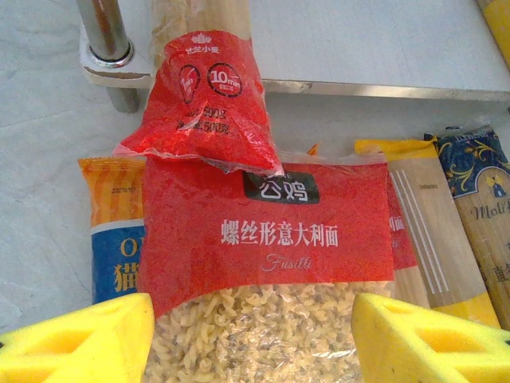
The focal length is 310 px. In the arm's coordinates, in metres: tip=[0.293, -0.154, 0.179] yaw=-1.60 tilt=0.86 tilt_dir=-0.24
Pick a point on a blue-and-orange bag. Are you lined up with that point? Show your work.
Blue-and-orange bag: pixel (115, 239)
Going straight down, the gripper lands at: (216, 313)
Error right in the picture ≈ -0.061 m
Error up in the picture ≈ 0.045 m
Picture right, in the arm's axes = (cos(yaw), sin(yaw)) = (cos(-1.60), sin(-1.60)) = (-0.029, -1.000)
Picture up, in the arm's axes = (-sin(yaw), cos(yaw)) = (1.000, -0.029)
Move = error right * picture right + error up * picture up = -0.061 * (-0.029, -1.000) + 0.045 * (1.000, -0.029) = (0.047, 0.060) m
New position = tip + move = (0.293, -0.154) + (0.047, 0.060) = (0.340, -0.094) m
Length of the move = sqrt(0.047^2 + 0.060^2) = 0.076 m
Lined up (within 0.02 m)? 0.076 >= 0.02, so no
